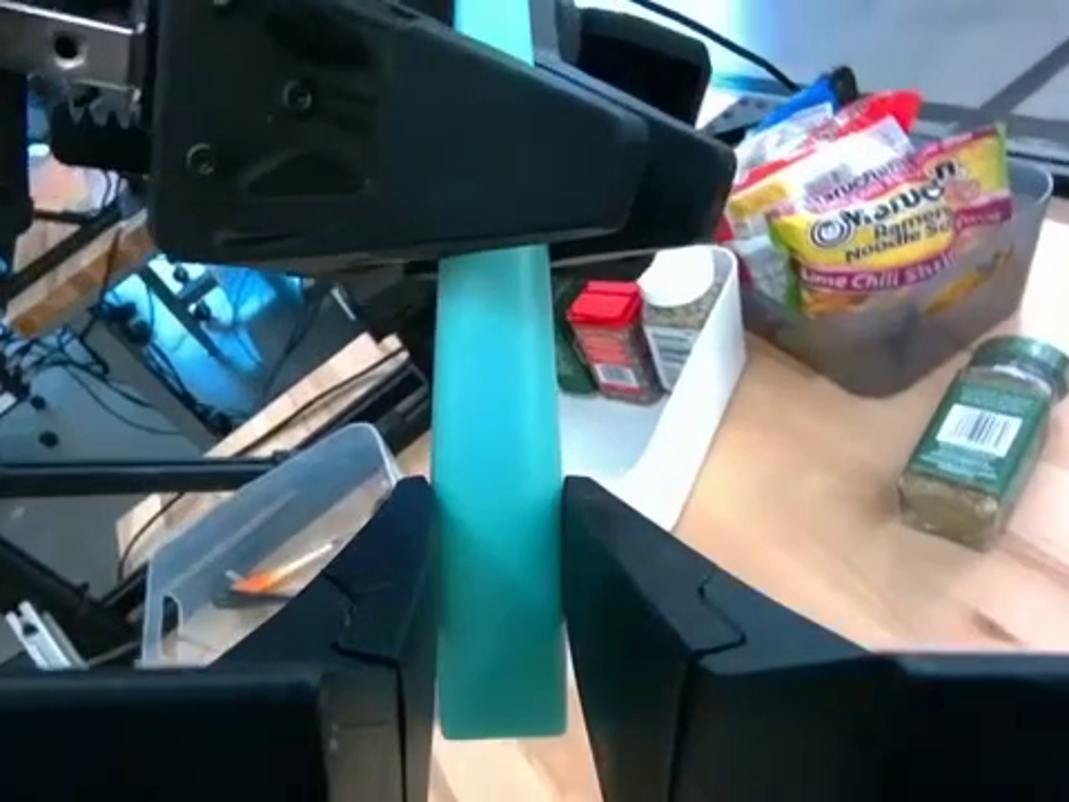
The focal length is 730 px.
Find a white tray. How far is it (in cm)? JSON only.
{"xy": [606, 455], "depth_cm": 50.0}
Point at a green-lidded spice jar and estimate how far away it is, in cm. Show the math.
Position in the image: (987, 431)
Edges: (936, 534), (1034, 338)
Size in the image = sqrt((1034 - 936)**2 + (534 - 338)**2) = 219 px
Real size ~ 11.5 cm
Distance from the camera = focal length * real size / size in the image = 730 * 11.5 / 219 = 38.3 cm
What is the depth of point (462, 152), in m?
0.09
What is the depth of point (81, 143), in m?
0.12
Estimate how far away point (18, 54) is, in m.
0.11
